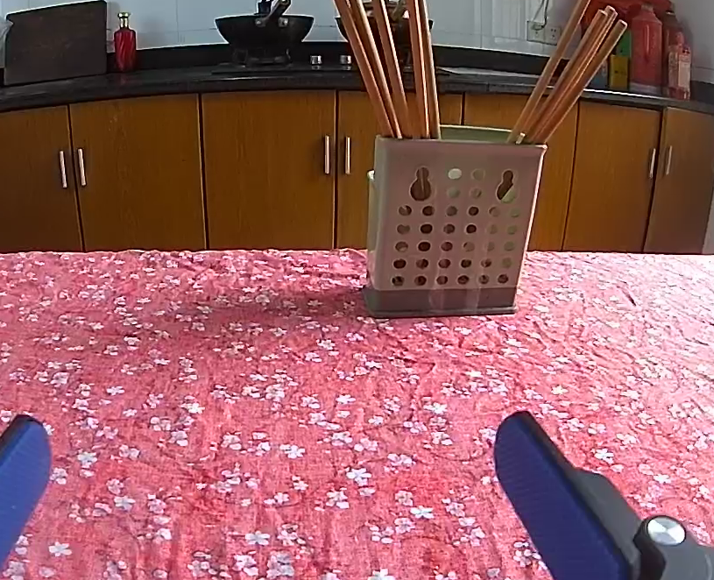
quick q: point (647, 417) under 70 cm from the cam? True or false?
true
I want to know how far point (692, 335) is from the camera.
approx. 43 cm
Length of the straight line joining point (10, 225) and point (526, 137)?
approx. 156 cm
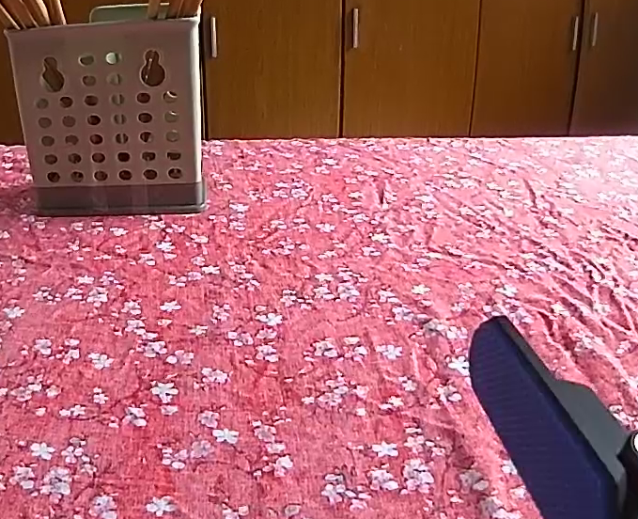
quick q: point (85, 314) under 40 cm from the cam? True or false?
true
I want to know how far point (229, 487) is from the camera.
approx. 22 cm
Length of the straight line joining point (70, 350) and point (340, 20)?
approx. 139 cm
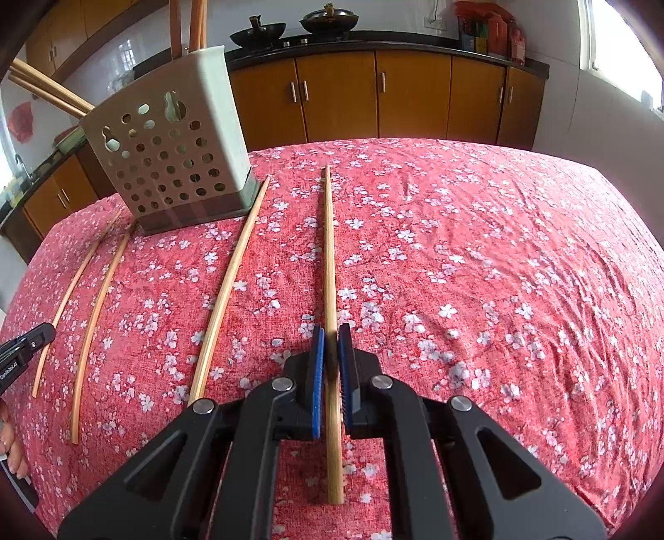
quick q: point (329, 119) under 300 cm from the cam? True or false?
true
I want to know how far point (319, 288) is from the camera.
approx. 15 cm
Length of the straight line joining point (319, 288) and point (329, 119)?
approx. 127 cm
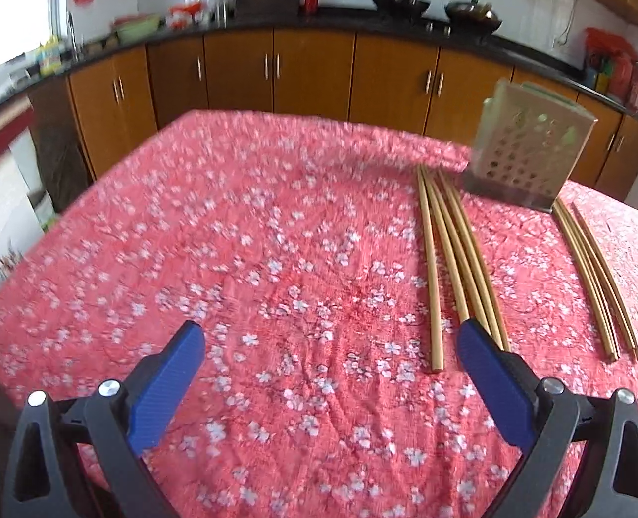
quick q: point (229, 126) under 30 cm from the cam? True or false?
false
I want to know how far point (148, 251) is from the camera.
approx. 24 cm
Length of the straight line joining point (229, 126) and point (299, 126)?
approx. 11 cm
